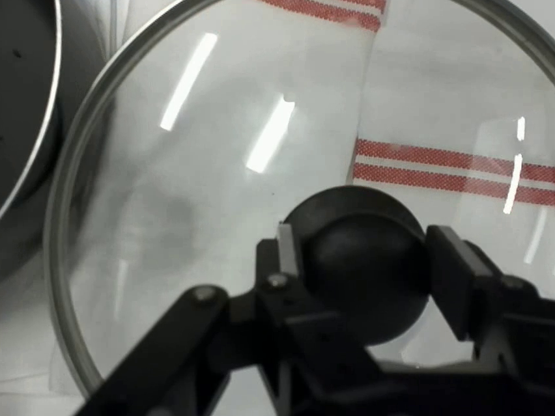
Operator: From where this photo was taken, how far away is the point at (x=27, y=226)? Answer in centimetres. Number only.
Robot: 22.0
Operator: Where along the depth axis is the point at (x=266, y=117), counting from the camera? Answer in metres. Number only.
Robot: 0.285
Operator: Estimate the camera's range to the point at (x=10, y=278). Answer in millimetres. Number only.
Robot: 275
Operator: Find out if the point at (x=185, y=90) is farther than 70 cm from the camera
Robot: No.
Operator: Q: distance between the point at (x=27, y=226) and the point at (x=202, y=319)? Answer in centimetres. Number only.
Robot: 15.0
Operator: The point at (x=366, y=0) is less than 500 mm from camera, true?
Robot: Yes.
